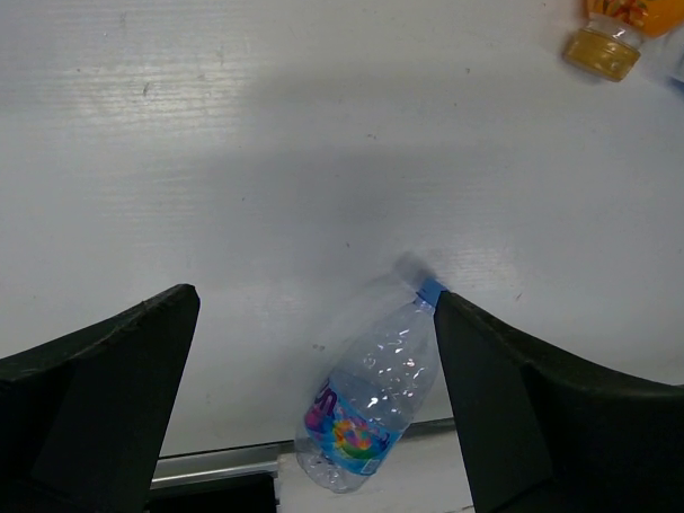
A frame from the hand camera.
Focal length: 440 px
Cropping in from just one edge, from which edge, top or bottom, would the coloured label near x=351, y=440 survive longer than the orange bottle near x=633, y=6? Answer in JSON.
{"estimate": "top"}

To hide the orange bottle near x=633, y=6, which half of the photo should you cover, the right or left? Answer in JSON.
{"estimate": "right"}

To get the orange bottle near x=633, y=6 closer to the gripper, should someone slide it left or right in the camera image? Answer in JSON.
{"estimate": "left"}

